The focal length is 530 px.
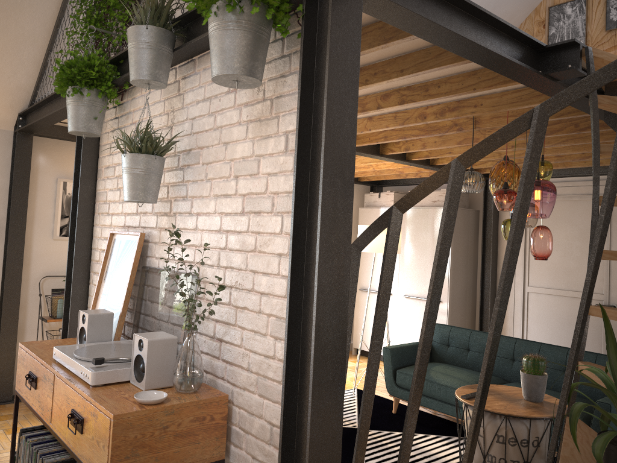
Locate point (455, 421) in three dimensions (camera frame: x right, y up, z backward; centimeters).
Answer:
(130, -188, -472)

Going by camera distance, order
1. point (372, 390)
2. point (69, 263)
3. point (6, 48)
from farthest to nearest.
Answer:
1. point (6, 48)
2. point (69, 263)
3. point (372, 390)

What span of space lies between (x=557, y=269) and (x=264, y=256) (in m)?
4.85

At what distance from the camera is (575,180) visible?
5.73m

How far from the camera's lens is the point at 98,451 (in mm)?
1756

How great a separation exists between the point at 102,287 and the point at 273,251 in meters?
1.41

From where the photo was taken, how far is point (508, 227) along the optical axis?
3.51 metres

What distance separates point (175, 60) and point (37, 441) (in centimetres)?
186

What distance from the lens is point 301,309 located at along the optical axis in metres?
1.67

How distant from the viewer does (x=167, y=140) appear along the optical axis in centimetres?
245

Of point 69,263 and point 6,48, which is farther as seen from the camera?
point 6,48

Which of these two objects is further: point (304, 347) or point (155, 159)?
point (155, 159)

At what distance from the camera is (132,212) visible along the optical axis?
2.84 metres

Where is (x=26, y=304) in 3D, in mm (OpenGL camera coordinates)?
(-2562, -867, -4856)

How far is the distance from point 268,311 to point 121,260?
1.22 metres

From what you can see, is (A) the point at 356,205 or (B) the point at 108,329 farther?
(A) the point at 356,205

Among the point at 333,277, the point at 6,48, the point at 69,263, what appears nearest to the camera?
the point at 333,277

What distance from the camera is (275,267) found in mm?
1855

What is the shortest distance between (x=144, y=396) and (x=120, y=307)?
84 centimetres

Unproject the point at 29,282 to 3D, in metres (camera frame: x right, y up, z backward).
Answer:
(-2.55, -0.67, -4.87)

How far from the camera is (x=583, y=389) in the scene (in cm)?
412

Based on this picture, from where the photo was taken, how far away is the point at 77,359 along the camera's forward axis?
2145 millimetres

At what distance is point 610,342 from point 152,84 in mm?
1985
